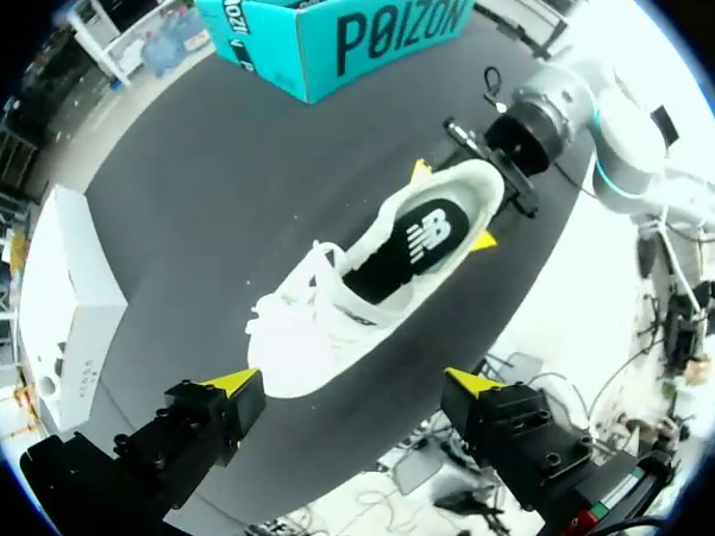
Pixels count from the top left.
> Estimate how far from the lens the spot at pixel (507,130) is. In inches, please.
That's 7.1 in.
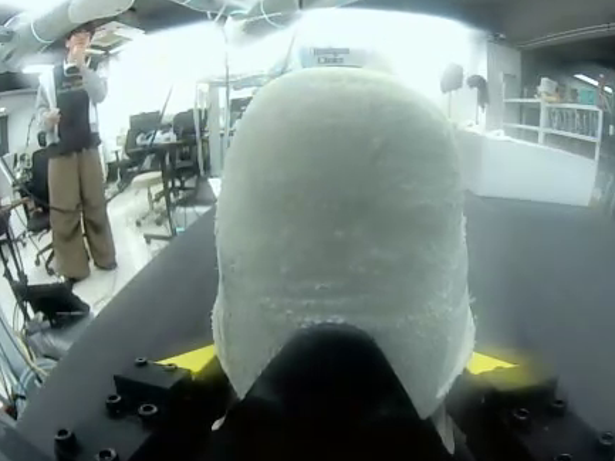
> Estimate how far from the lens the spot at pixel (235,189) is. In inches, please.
That's 2.9 in.
